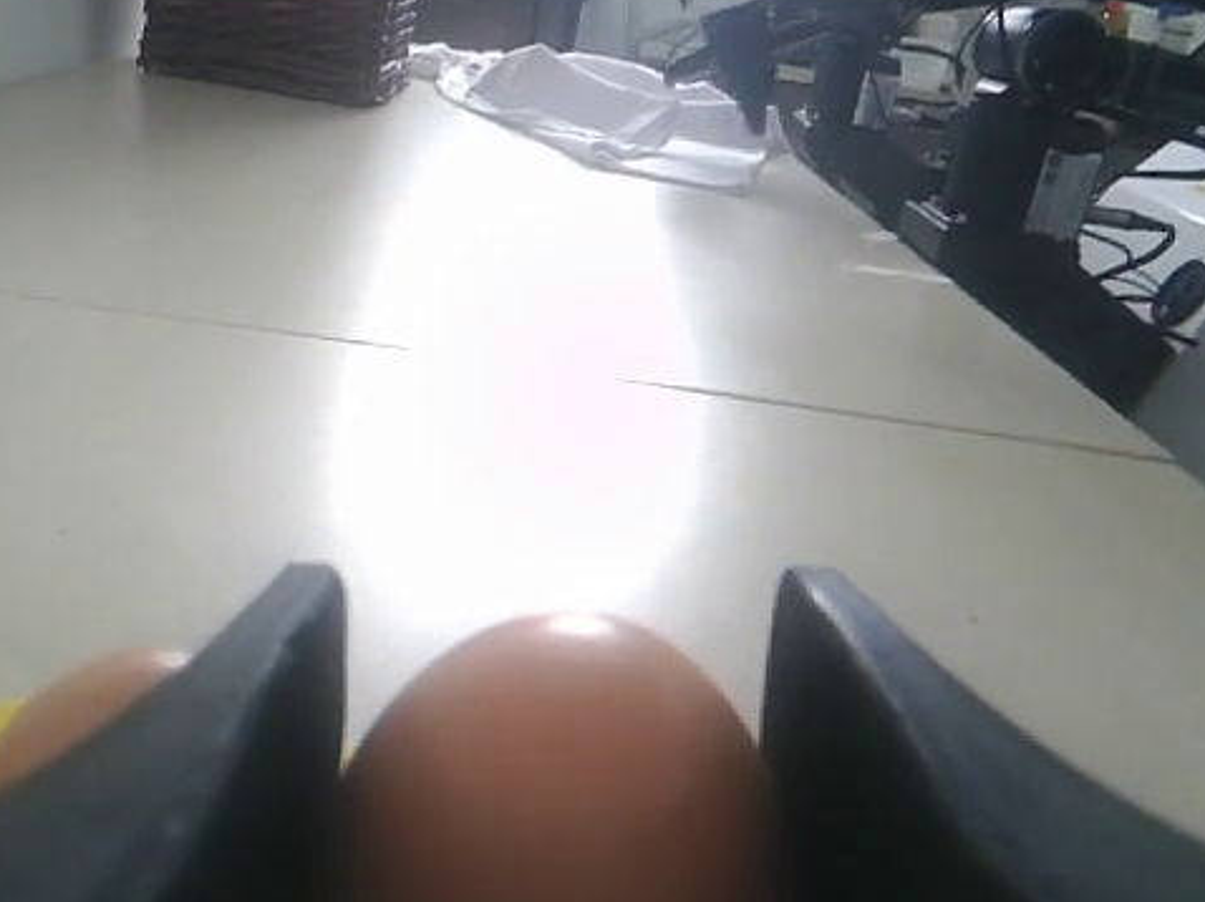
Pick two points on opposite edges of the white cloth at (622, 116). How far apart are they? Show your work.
True size ≈ 36.8 cm
Opposite edges: (435, 79), (766, 145)
Size in pixels = sqrt((766 - 435)^2 + (145 - 79)^2) = 338 px
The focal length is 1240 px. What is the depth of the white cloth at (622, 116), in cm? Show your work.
Depth = focal length * true size / size in pixels = 1240 * 36.8 / 338 = 135.0 cm
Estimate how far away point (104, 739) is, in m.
0.08
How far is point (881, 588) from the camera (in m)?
0.41
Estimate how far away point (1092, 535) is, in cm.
46.8
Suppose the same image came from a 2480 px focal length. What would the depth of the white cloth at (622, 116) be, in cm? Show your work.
Depth = focal length * true size / size in pixels = 2480 * 36.8 / 338 = 270.0 cm
